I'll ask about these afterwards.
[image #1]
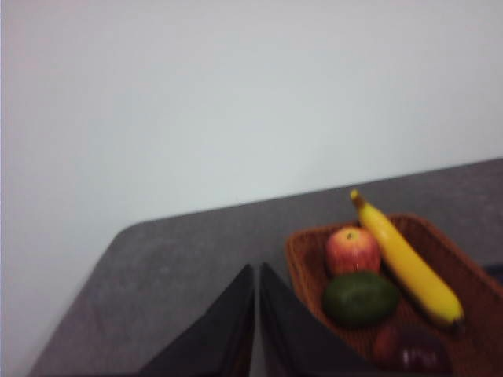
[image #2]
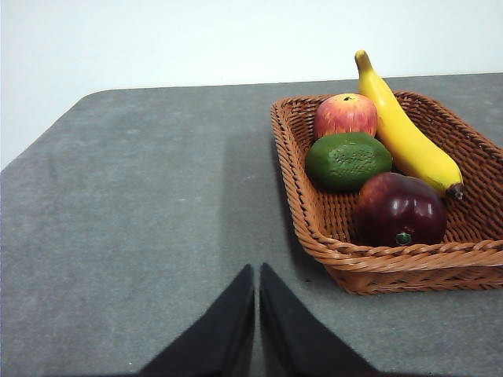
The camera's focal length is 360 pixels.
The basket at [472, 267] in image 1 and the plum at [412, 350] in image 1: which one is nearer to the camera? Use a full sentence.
Of the basket at [472, 267] in image 1 and the plum at [412, 350] in image 1, the camera is closer to the plum.
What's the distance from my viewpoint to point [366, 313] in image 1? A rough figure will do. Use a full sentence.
The depth of point [366, 313] in image 1 is 0.37 m.
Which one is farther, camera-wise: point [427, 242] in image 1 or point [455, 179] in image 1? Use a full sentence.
Between point [427, 242] in image 1 and point [455, 179] in image 1, the greater distance from the camera belongs to point [455, 179] in image 1.
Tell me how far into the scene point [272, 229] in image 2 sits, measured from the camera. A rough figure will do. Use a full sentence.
The distance between the lens and point [272, 229] in image 2 is 0.33 m.
